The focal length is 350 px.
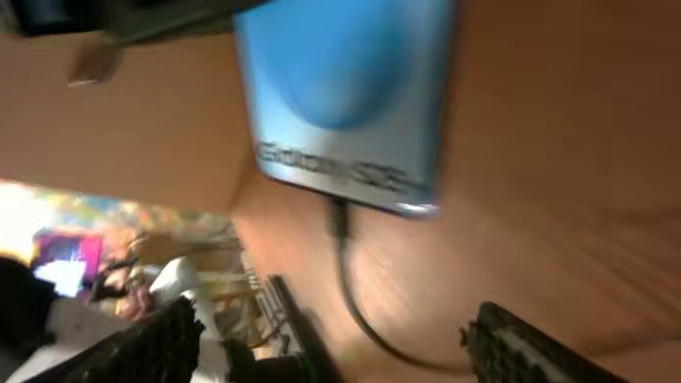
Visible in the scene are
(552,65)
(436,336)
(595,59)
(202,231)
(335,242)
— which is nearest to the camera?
(595,59)

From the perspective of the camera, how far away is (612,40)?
276 millimetres

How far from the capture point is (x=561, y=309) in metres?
0.27

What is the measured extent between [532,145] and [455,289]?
0.16 meters

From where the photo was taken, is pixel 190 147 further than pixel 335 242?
Yes

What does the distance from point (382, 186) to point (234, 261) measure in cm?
254.0

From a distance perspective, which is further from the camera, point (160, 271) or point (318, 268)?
point (160, 271)

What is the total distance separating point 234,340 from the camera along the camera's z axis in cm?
47.4

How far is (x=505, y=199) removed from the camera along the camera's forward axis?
32.5cm

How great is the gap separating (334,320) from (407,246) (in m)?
0.17

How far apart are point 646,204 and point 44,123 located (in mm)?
923

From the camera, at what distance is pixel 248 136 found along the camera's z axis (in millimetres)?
877

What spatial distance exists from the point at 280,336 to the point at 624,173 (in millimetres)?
490

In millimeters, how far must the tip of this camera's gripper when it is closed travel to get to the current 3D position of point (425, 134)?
58

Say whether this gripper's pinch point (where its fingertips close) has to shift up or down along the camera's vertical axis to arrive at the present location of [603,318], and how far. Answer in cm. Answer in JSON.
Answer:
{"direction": "down", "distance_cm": 5.9}

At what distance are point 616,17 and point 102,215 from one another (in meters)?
2.58

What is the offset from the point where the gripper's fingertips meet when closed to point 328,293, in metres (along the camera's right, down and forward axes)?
(-0.014, 0.120, 0.425)

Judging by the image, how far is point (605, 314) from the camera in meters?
0.25

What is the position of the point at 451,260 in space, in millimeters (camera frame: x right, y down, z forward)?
(119, 73, 360)

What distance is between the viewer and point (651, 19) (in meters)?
0.26

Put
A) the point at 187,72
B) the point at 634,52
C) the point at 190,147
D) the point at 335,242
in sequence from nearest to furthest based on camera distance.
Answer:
the point at 634,52 → the point at 335,242 → the point at 187,72 → the point at 190,147

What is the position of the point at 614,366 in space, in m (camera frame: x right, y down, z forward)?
(0.195, 0.124, 0.241)

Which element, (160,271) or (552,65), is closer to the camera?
(552,65)

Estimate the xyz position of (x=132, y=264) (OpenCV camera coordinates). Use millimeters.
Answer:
(-1166, 421, 1951)

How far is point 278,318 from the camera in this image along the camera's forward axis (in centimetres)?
57.8

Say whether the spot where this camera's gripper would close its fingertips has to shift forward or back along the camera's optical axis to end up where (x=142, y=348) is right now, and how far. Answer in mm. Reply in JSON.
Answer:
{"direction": "back", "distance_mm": 26}

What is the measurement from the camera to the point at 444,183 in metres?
0.38
